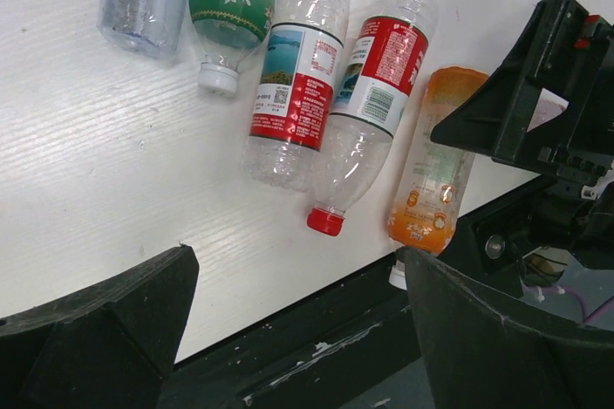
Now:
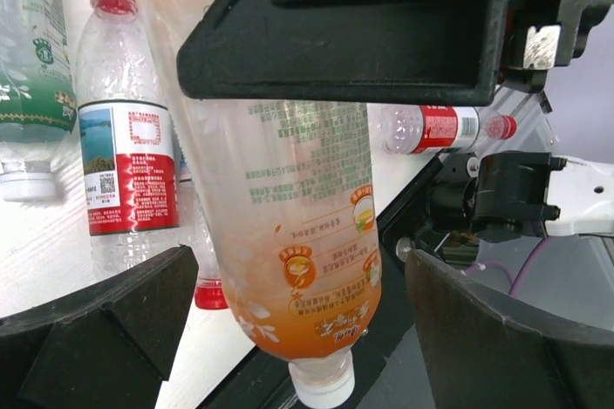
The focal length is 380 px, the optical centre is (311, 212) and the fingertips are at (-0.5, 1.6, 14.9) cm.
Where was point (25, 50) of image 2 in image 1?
out of view
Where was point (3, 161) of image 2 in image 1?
[206, 53]
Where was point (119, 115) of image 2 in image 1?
[308, 40]
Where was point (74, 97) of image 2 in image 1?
[274, 14]
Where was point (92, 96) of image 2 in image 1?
[293, 17]
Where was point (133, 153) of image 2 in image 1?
[309, 76]
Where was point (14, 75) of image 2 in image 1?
out of view
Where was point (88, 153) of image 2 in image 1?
[272, 65]
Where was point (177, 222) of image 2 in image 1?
[319, 148]
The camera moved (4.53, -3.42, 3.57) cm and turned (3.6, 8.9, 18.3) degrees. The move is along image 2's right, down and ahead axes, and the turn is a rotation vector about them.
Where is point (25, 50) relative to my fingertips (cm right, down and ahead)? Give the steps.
In image 1: out of view, so can't triangulate
Depth by eye ≈ 23.2 cm
Right of the camera ≈ -17.7 cm
Down from the camera ≈ -10.1 cm
Offset = (right, down, depth) - fingertips = (-17.7, -10.1, 23.2) - (-0.5, 1.6, 14.9) = (-17.2, -11.7, 8.3) cm
Between the fingers? no
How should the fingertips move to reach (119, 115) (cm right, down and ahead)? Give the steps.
In image 1: (308, 40)
Lens distortion: small
Without the rotation = (308, 40) rotated by (-3.6, -8.9, -18.3) degrees = (200, 83)
Parallax in x = 200 - 119 = 81 px
Pixels from centre = 200 - 311 = -111 px
Depth = (focal length × move right - pixels from centre × move ahead) / parallax = (380 × 4.53 - (-111) × 3.57) / 81 = (1721.4 - (-396.27)) / 81 = 2117.67 / 81 = 26.1 cm
Right of the camera ≈ -13.3 cm
Down from the camera ≈ -6.8 cm
Offset = (right, down, depth) - fingertips = (-13.3, -6.8, 26.1) - (-0.5, 1.6, 14.9) = (-12.8, -8.4, 11.2) cm
Between the fingers? no
